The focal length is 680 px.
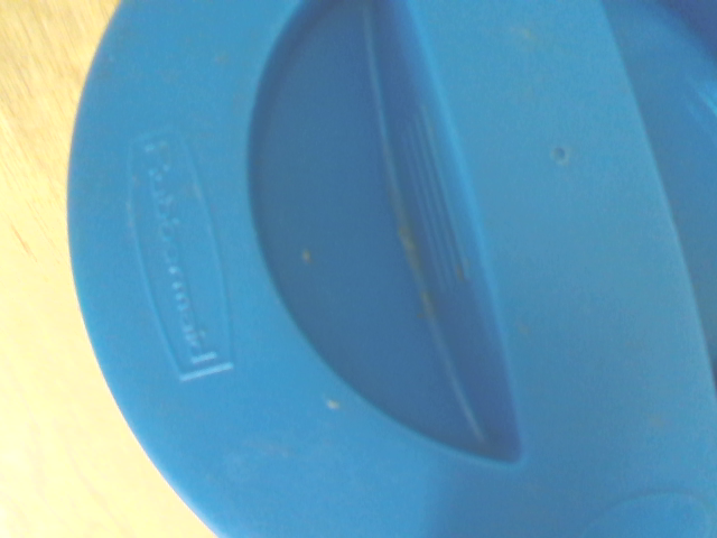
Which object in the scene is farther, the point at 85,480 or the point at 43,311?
the point at 85,480

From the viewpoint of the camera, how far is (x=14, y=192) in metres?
0.313

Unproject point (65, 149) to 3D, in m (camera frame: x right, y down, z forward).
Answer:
(-0.133, -0.051, 0.309)

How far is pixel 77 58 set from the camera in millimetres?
288

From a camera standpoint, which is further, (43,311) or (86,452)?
(86,452)

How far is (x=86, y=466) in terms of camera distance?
419 mm

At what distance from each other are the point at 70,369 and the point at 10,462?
76mm

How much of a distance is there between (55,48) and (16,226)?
0.293ft

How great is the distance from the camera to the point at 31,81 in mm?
288

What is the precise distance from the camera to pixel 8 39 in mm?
276

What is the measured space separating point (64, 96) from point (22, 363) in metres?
0.155

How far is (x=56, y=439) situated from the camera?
0.402m

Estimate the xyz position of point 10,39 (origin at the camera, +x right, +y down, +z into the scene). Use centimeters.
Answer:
(-14.1, -9.0, 27.6)

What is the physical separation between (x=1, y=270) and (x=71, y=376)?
0.078 m

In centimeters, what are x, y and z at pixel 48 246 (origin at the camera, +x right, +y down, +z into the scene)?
(-15.1, -0.8, 33.3)

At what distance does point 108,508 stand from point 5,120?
0.267 metres

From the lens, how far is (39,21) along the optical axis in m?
0.276

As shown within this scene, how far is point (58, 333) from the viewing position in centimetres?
36.4

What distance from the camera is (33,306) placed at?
0.350 meters

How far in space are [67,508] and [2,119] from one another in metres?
0.261
